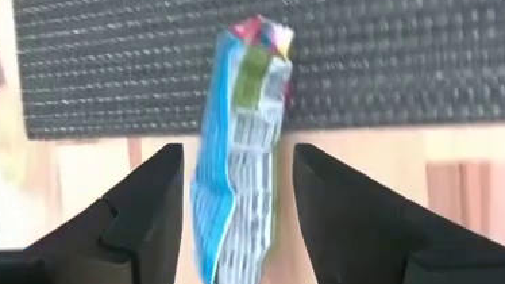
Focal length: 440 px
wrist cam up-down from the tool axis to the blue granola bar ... 32 millimetres down
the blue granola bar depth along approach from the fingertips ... 53 millimetres
